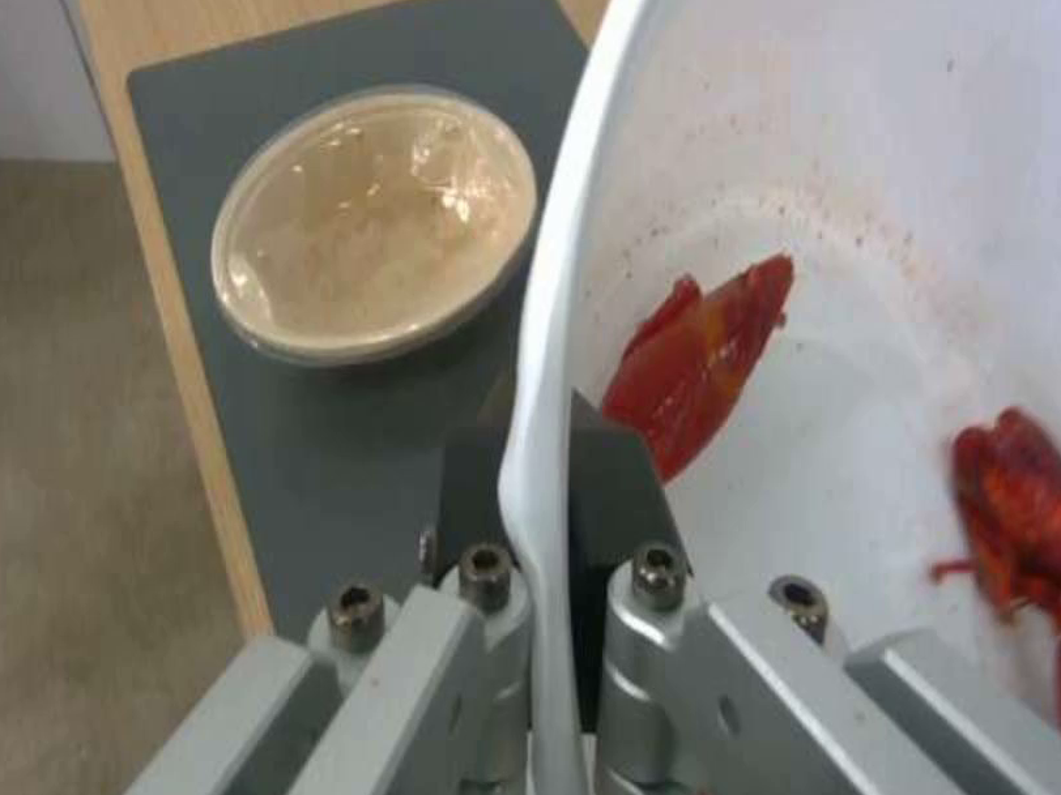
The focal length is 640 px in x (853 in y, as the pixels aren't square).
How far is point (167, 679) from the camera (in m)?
1.058
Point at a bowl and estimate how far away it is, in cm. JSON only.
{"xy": [379, 218], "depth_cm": 44.9}
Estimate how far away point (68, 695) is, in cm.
103.0
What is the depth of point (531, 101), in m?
0.565
